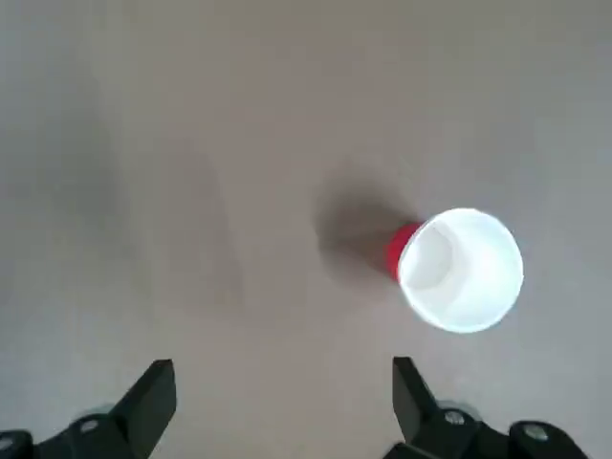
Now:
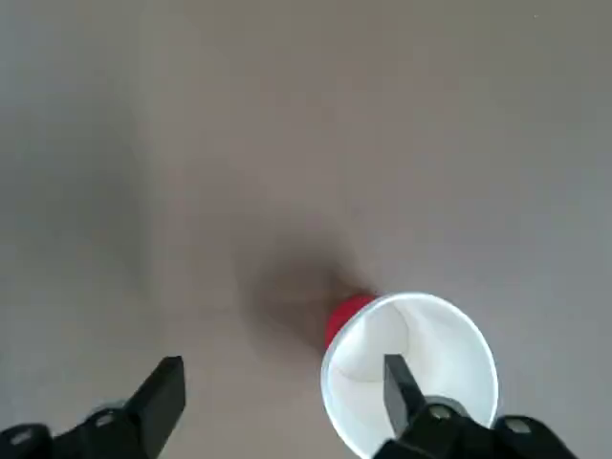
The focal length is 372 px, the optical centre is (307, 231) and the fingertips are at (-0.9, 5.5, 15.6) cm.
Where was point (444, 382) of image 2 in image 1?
[480, 282]
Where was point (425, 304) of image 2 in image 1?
[461, 219]
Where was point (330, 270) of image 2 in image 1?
[381, 204]
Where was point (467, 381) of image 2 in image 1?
[498, 275]
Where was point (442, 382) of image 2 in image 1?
[478, 282]
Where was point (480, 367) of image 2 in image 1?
[509, 261]
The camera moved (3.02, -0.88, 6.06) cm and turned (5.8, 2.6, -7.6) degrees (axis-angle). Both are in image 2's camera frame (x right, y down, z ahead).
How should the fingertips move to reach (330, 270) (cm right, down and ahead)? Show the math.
In image 1: (381, 204)
Lens distortion: small
Corrected for the turn = (381, 204) rotated by (-5.8, -2.6, 7.6) degrees = (364, 250)
Parallax in x = 364 - 330 = 34 px
Pixels from centre = 364 - 307 = 57 px
Depth = (focal length * move right - pixels from centre * move ahead) / parallax = (372 * 3.02 - 57 * 6.06) / 34 = (1123.44 - 345.42) / 34 = 778.02 / 34 = 22.9 cm
Right of the camera = (x - centre x) * depth / focal length = (330 - 307) * 22.9 / 372 = 1.4 cm
Down from the camera = (y - centre y) * depth / focal length = (270 - 231) * 22.9 / 372 = 2.4 cm
From the fingertips = (right, down, depth) - fingertips = (1.4, 2.4, 22.9) - (-0.9, 5.5, 15.6) = (2.3, -3.1, 7.3) cm
If I closed now, would that point be between the fingertips? no
